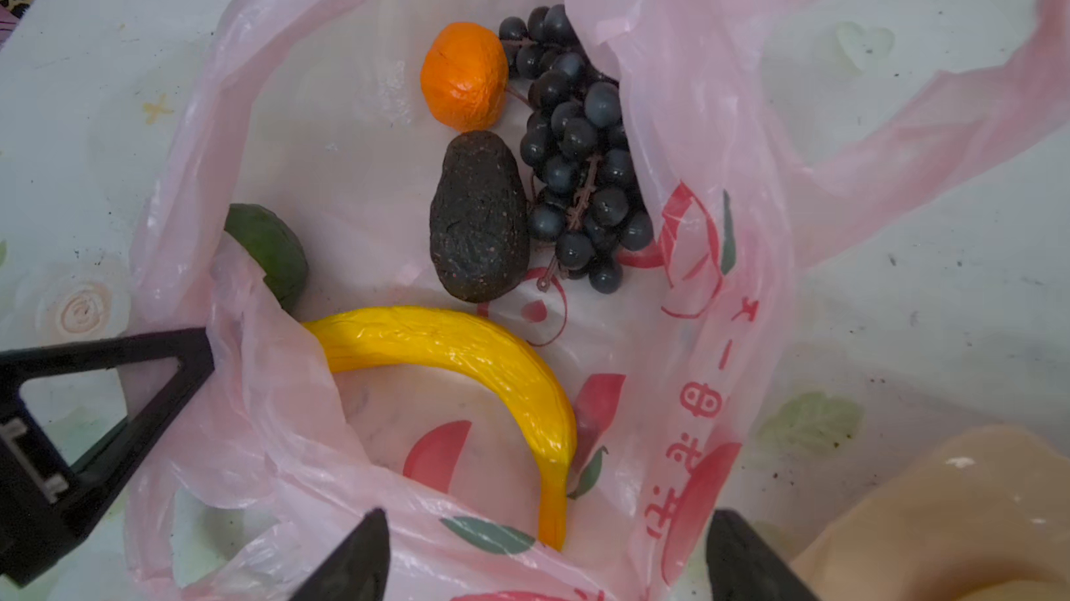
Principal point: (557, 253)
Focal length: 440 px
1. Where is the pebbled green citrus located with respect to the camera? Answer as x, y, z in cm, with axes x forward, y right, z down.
(22.6, -15.1, -2.9)
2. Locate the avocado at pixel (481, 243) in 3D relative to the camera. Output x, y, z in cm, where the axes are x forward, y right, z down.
(20.7, -3.2, -1.8)
